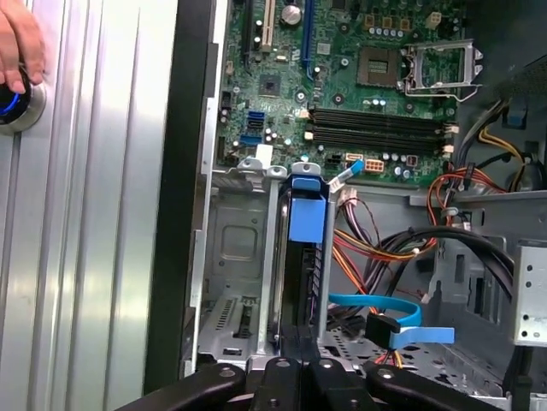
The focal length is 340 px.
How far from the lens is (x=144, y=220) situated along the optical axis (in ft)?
1.179

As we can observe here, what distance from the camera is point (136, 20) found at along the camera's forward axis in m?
0.361

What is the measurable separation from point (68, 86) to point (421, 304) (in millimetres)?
444

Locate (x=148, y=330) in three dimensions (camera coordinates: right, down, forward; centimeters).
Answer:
(-6.9, 6.7, 18.6)

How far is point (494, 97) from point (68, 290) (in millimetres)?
482

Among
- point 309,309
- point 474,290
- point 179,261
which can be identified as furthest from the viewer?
point 474,290

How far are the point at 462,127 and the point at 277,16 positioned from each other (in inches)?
8.95

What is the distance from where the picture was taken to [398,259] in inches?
11.73

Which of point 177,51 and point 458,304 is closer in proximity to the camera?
point 177,51

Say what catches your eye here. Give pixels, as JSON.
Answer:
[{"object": "round button", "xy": [11, 108]}]

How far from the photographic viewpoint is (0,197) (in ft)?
1.161

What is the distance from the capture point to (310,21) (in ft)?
1.130

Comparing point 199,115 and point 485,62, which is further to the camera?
point 485,62

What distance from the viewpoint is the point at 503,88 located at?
1.021ft

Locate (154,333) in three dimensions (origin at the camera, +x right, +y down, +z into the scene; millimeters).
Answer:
(-66, 68, 186)

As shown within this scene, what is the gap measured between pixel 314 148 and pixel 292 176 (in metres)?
0.146

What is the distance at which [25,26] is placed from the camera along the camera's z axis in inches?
12.79

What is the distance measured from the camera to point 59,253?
0.356m
